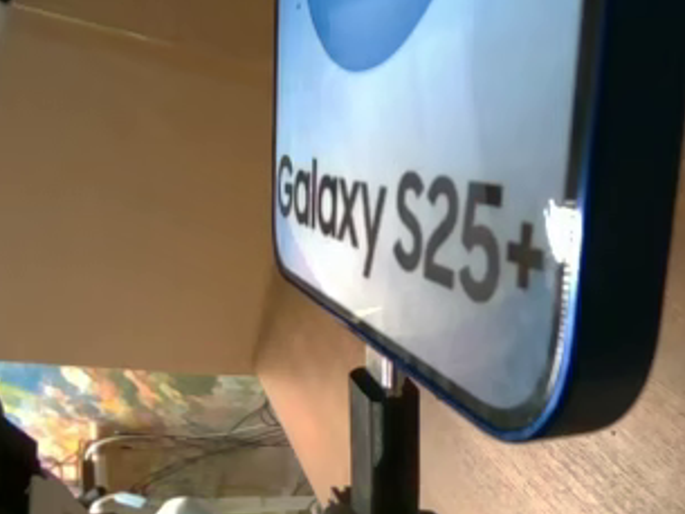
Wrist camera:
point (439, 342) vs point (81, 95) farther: point (81, 95)
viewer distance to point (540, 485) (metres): 0.426
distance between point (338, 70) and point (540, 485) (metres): 0.395
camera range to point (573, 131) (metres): 0.047
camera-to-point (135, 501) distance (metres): 2.354
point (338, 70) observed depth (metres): 0.085
